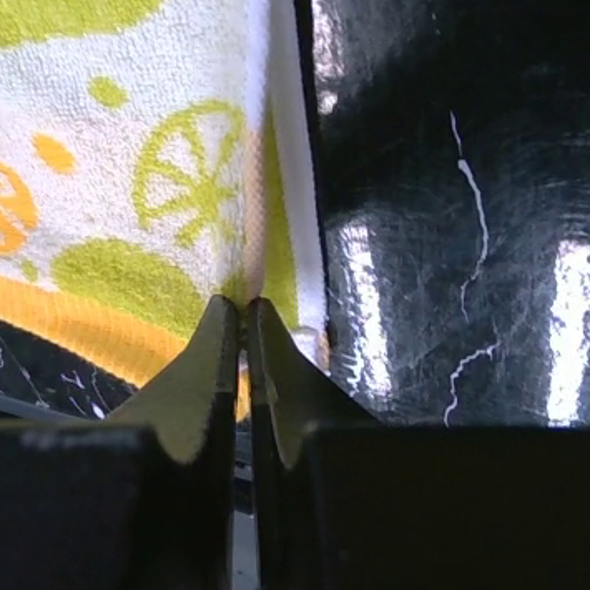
**Question:** What's the lateral misalignment of the towel at column 5, row 68 relative to the jaws? Give it in centimeters. No need to be exact. Say it as you would aloud.
**Answer:** Left five centimetres

**Question:** Is the towel at column 5, row 68 beyond where the jaws end up after a 3 centimetres advance along their pointing direction?
**Answer:** Yes

